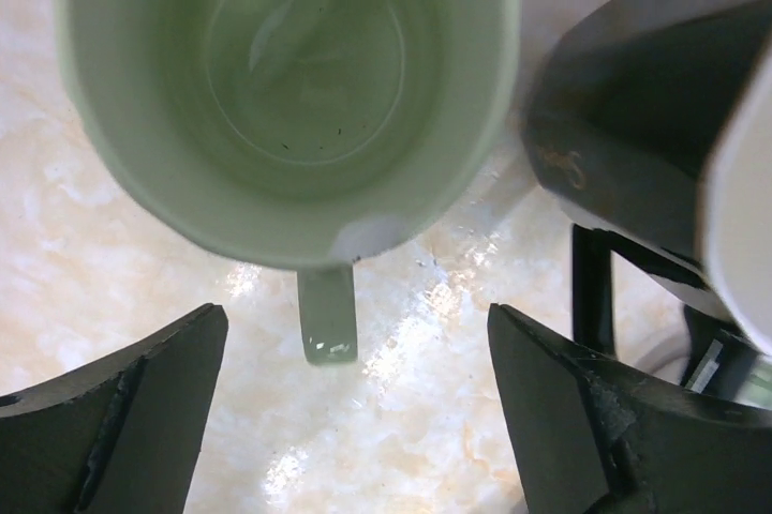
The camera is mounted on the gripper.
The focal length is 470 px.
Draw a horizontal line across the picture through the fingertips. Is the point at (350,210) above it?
yes
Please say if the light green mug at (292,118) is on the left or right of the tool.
left
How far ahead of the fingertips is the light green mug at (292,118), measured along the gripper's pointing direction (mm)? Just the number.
67
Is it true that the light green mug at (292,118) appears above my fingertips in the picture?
yes
